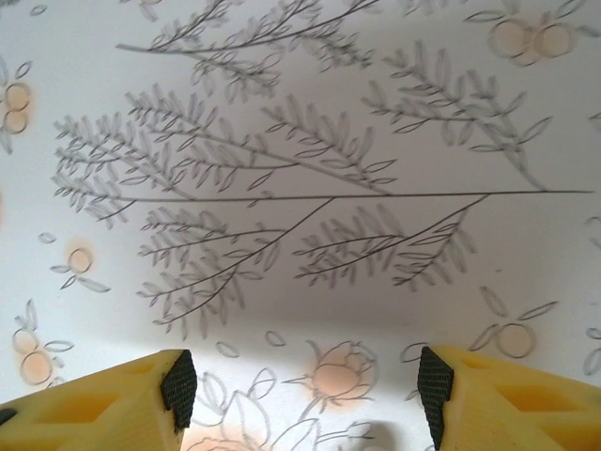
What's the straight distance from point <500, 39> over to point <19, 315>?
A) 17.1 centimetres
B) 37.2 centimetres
A)
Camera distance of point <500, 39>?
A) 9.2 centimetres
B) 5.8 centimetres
A)
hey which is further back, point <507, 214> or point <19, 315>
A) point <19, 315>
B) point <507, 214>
A)
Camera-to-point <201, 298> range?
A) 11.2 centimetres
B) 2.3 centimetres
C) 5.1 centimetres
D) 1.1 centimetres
A)
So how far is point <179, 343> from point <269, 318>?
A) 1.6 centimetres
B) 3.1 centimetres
B)
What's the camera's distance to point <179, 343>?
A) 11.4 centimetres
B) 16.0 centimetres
A)
